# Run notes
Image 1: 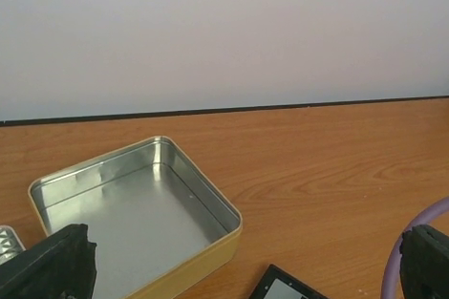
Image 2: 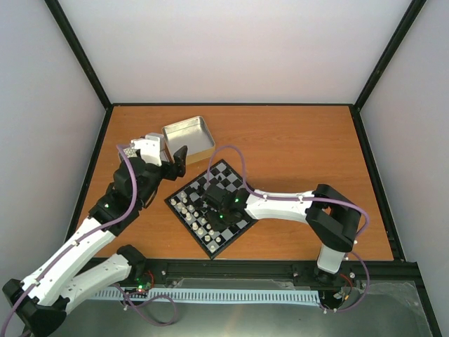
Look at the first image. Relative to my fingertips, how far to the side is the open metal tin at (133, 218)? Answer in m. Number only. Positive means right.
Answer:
-0.142
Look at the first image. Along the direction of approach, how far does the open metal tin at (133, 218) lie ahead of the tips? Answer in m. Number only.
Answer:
0.294
